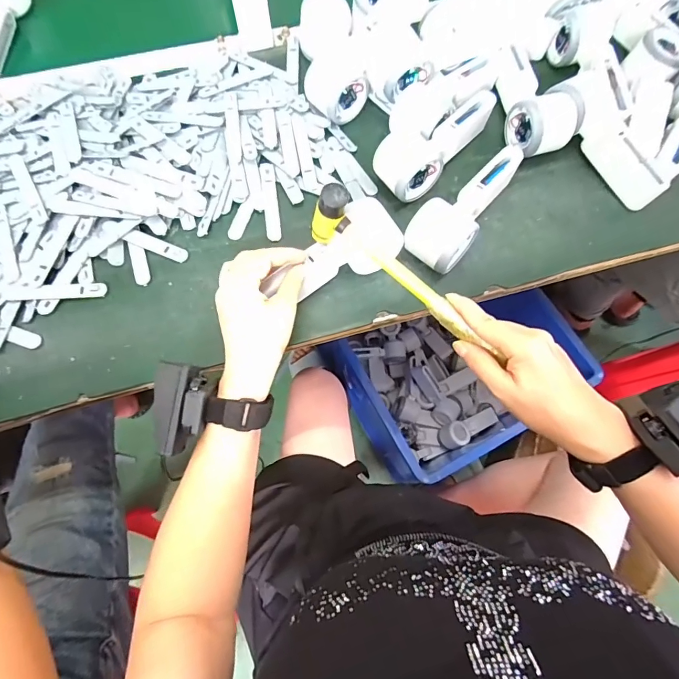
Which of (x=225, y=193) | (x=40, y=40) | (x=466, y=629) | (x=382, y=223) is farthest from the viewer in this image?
(x=40, y=40)

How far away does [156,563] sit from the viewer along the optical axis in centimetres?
31.5

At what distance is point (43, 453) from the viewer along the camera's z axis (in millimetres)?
573

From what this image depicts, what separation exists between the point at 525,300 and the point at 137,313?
726mm

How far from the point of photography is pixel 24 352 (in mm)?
398

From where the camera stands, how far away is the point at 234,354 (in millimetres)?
337

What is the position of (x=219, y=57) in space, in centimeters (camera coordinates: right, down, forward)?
(-15.4, -36.0, 52.7)

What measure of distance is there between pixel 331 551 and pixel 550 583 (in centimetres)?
26.3

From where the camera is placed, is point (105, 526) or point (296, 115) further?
point (105, 526)

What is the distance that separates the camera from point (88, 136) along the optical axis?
18.25 inches

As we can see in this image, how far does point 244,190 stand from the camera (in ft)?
1.492

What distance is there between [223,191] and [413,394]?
2.350 ft

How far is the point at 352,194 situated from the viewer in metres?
0.462

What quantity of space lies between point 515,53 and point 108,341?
1.843ft

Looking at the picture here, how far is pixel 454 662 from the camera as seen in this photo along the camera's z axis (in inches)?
7.66

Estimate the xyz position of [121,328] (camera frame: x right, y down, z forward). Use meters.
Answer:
(-0.215, -0.011, 0.405)

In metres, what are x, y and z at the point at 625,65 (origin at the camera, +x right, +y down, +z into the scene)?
(0.345, -0.330, 0.495)

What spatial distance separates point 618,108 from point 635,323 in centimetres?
90.2

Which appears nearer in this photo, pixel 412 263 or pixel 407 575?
pixel 407 575

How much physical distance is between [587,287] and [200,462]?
2.794ft

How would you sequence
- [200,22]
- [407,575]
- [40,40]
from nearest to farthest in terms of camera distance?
[407,575] < [40,40] < [200,22]

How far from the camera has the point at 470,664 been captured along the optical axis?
0.195 metres

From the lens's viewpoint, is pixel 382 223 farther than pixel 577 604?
Yes
